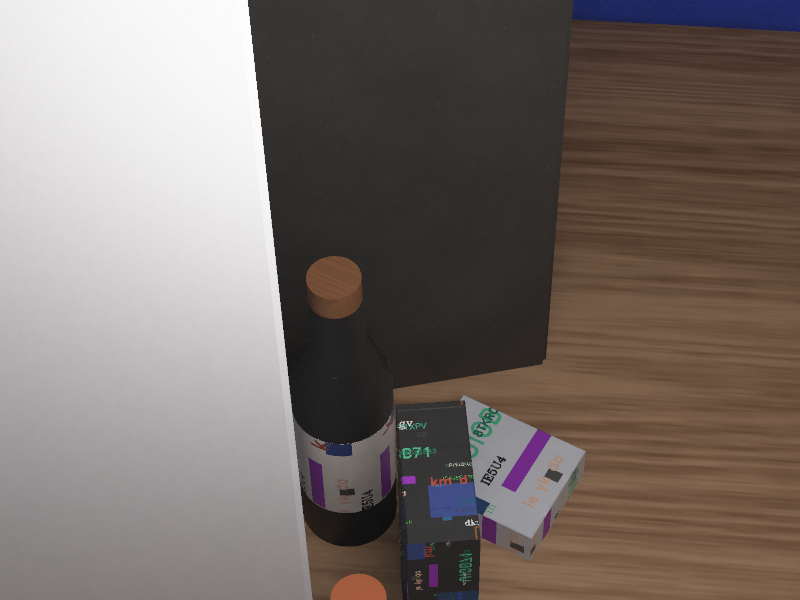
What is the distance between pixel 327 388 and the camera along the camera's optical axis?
1.04m

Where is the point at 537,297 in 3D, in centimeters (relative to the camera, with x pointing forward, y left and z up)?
(118.4, -8.8, 0.2)

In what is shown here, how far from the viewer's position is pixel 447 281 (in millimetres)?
1153

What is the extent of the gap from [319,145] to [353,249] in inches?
3.78

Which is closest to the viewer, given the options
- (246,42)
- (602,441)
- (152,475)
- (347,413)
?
(246,42)

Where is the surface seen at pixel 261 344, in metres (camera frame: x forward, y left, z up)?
(0.710, 0.053, -0.017)

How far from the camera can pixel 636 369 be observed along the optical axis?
48.77 inches

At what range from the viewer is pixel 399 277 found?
3.744 feet

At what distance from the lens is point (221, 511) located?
31.27 inches

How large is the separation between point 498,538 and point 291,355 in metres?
0.18

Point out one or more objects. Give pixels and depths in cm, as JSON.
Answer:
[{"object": "bottle", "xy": [343, 413], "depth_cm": 104.6}]

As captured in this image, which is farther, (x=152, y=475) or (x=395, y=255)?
(x=395, y=255)

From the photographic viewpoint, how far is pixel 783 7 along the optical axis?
4.766 feet

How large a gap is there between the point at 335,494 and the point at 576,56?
47.2 cm

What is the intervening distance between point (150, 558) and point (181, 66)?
11.53 inches

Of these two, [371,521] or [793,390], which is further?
[793,390]

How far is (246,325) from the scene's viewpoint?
0.70 m

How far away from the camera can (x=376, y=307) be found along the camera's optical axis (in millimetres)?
1160
